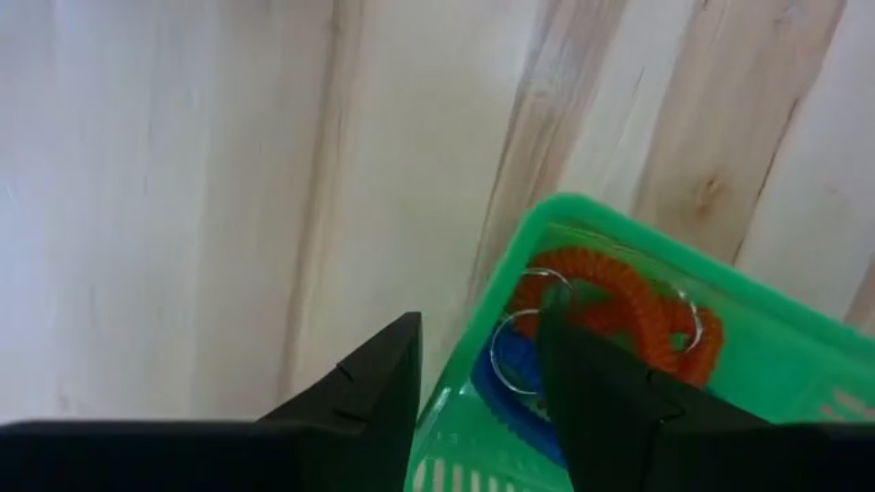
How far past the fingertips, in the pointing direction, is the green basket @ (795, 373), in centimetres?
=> 2.8 cm
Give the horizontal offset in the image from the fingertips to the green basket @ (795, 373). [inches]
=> Right by 4.3 in
